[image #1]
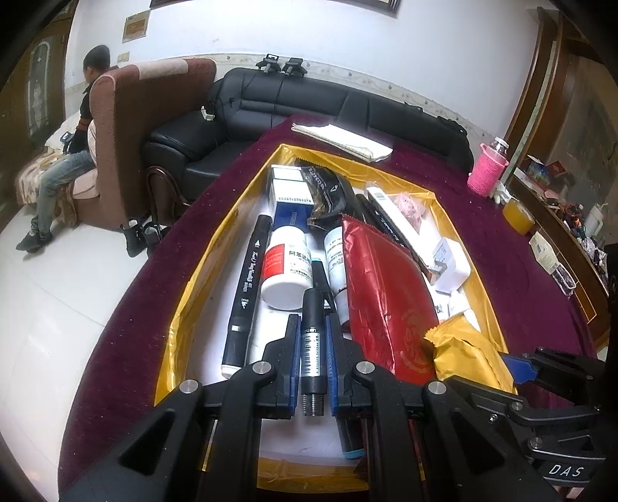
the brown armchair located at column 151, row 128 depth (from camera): 0.871 m.
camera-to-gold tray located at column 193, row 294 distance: 0.113 m.
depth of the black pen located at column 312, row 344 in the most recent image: 0.105 m.
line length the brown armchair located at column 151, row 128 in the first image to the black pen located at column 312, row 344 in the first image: 1.330 m.
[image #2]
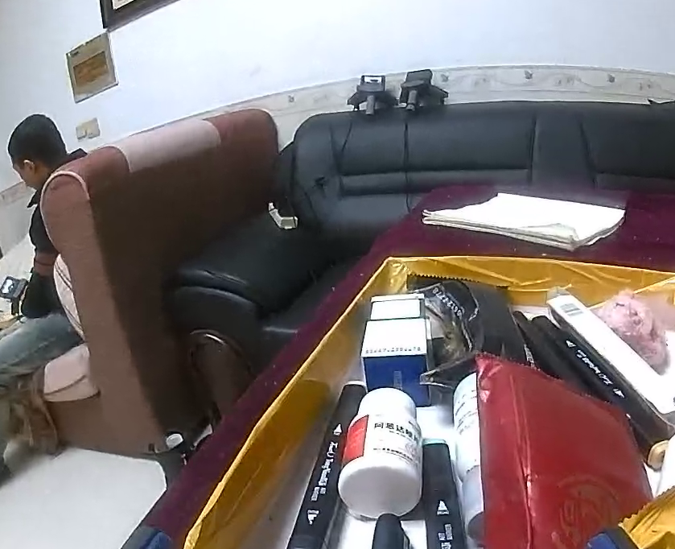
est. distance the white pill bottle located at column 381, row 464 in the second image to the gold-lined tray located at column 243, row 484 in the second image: 0.054 m.
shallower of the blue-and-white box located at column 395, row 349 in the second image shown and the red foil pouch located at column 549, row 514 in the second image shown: The red foil pouch.
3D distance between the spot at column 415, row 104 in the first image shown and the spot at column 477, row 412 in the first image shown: 1.871 m.
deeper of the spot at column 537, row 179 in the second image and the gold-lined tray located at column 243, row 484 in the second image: The spot at column 537, row 179 in the second image.
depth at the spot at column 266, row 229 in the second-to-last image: 0.190 m.
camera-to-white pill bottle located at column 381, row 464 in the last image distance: 0.176 m.
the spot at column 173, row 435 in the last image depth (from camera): 1.269 m.
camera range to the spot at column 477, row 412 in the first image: 0.049 m.
